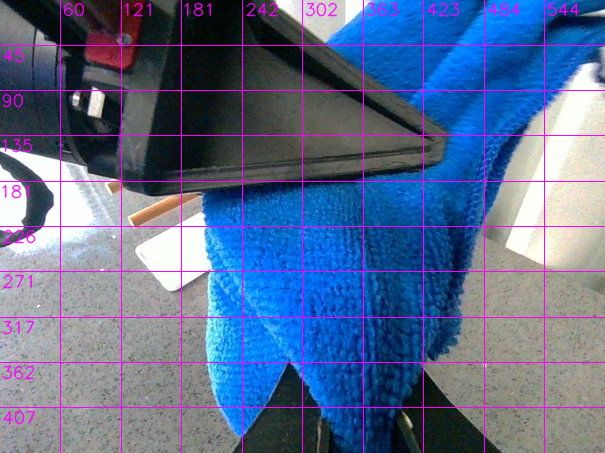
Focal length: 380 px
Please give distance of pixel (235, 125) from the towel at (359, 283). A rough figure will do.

That's roughly 47 millimeters.

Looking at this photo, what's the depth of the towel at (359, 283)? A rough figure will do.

I'd estimate 70 millimeters.

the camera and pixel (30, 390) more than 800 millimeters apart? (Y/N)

N

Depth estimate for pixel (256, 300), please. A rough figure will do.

Roughly 77 millimeters.

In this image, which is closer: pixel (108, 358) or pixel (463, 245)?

Pixel (463, 245).

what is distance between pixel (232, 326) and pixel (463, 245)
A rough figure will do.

Somewhere around 66 millimeters.

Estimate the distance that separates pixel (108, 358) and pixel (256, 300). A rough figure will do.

approx 425 millimeters

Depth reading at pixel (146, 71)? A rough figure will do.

Maybe 77 millimeters.

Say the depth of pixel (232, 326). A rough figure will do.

108 millimeters.

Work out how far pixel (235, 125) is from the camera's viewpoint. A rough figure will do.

Roughly 88 millimeters from the viewpoint.

